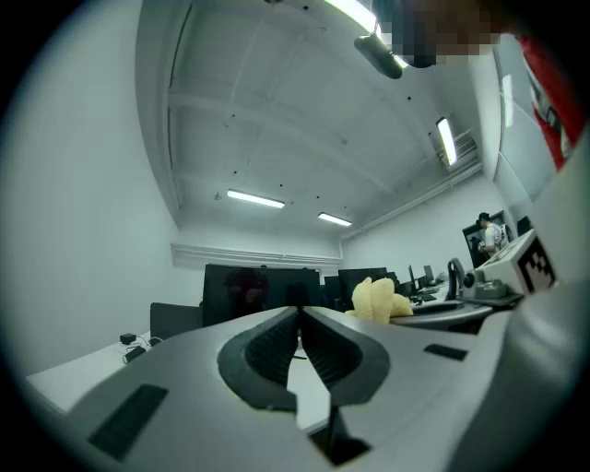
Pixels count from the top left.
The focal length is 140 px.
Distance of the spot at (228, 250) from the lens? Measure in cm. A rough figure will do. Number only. 313
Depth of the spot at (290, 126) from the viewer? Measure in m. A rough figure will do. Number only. 2.01
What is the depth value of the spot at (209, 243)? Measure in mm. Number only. 3260
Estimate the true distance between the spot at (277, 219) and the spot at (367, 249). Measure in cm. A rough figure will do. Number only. 312
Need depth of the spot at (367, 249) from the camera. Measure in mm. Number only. 4262
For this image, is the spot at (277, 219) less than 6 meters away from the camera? yes
